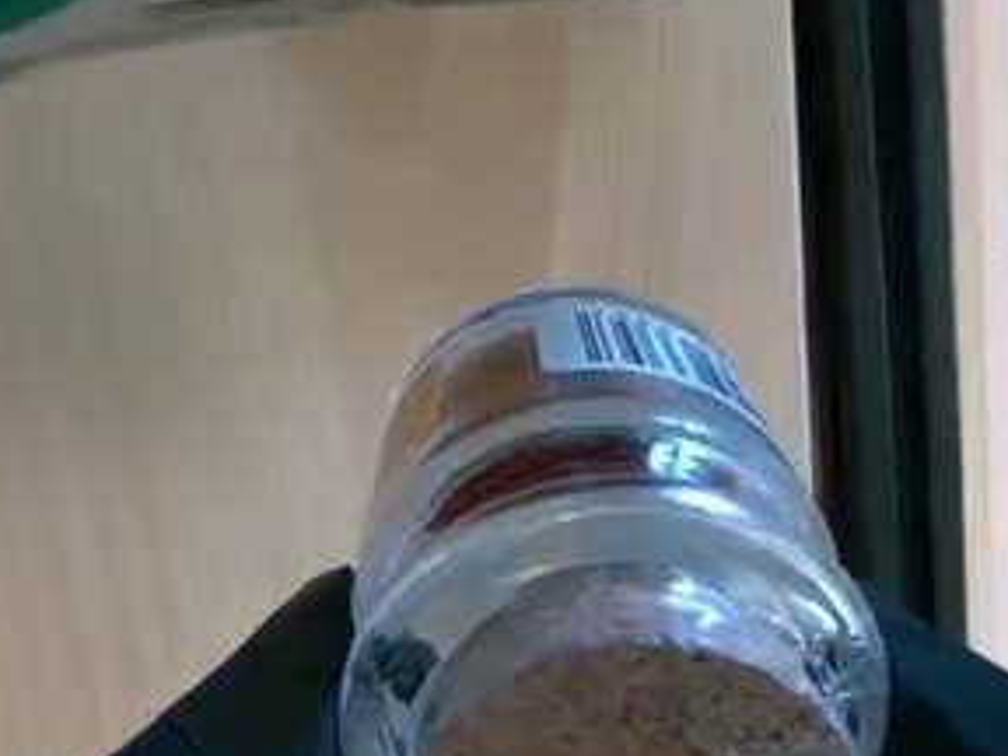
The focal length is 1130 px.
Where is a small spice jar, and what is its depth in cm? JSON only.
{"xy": [617, 684], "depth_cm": 7.2}
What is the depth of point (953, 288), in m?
0.200
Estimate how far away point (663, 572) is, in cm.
7.6
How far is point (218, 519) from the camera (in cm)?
17.6
